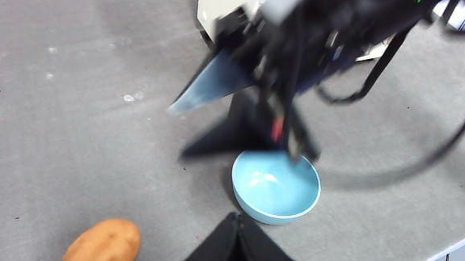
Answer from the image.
Prompt: With respect to the potato, does a leftward slide of the gripper in the camera image move it toward it or away from it?
Response: Toward it.

Prompt: If the gripper pushed the potato sideways away from itself, which way would the potato slide, left or right, from the camera's view?
Response: Left.

